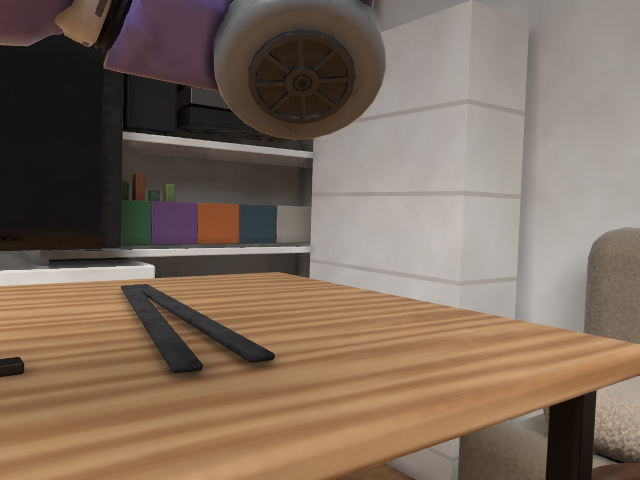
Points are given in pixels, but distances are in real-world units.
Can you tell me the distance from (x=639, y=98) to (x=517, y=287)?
27.96 inches

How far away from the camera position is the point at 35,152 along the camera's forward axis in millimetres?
1570

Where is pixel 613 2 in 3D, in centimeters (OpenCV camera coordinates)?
(89.1, -72.1, 166.3)

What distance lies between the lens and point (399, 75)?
190.4 cm

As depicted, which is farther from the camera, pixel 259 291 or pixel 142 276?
pixel 142 276

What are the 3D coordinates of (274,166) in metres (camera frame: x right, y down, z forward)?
(-0.230, -0.371, 2.767)

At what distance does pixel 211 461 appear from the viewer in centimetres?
34.5

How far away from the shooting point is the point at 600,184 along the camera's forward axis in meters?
1.698

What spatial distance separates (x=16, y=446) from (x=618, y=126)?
5.791 feet

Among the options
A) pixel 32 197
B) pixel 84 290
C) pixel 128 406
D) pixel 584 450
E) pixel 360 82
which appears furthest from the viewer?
pixel 32 197

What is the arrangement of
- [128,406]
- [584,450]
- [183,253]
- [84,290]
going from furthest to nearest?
[183,253] → [84,290] → [584,450] → [128,406]

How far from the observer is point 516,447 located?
44.13 inches

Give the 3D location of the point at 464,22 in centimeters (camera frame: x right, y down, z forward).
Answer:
(44.3, -66.7, 167.9)

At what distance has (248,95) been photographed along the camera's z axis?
0.299 metres

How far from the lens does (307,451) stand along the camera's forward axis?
1.229ft

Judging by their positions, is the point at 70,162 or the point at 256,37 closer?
the point at 256,37

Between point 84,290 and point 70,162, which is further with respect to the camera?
point 70,162

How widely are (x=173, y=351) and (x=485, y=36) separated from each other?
1521 mm

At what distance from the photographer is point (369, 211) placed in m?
2.035

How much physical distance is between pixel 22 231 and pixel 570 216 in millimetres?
1675

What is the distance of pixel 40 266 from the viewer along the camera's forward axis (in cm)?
171.6

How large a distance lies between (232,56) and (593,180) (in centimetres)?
169.8

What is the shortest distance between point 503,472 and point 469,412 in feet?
2.529
